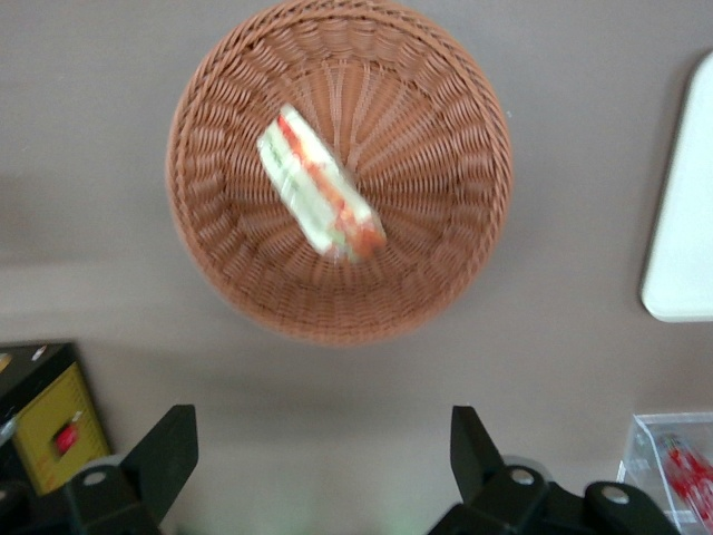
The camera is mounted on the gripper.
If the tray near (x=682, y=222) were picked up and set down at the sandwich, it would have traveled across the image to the left.
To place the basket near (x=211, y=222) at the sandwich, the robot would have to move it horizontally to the right in the image.
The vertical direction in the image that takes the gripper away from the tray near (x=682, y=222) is down.
